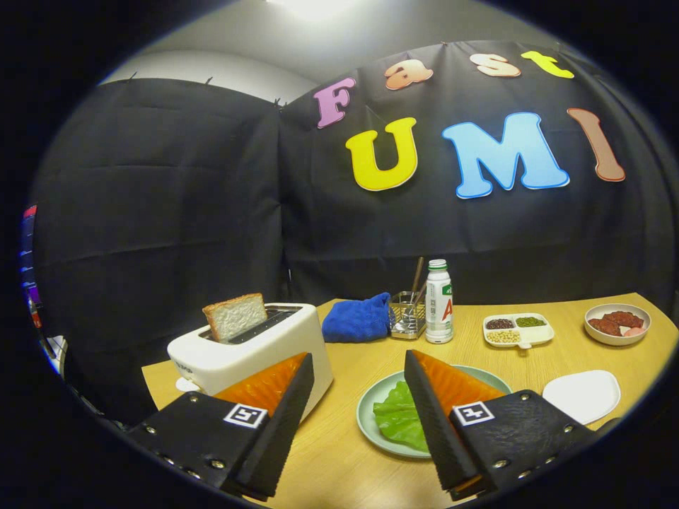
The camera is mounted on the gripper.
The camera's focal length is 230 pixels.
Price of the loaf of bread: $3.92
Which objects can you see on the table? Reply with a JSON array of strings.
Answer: ["white toaster", "slice of bread", "blue cloth", "wire basket with utensils", "white bottle with green cap", "green plate", "lettuce", "divided white dish", "white plate", "bowl of reddish food"]
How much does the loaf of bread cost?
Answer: The loaf of bread costs $3.92.
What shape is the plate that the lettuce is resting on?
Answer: Round
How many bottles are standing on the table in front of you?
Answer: There is one bottle on the table.
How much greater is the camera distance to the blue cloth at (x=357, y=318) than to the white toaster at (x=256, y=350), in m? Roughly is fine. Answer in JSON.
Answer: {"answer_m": 0.34}
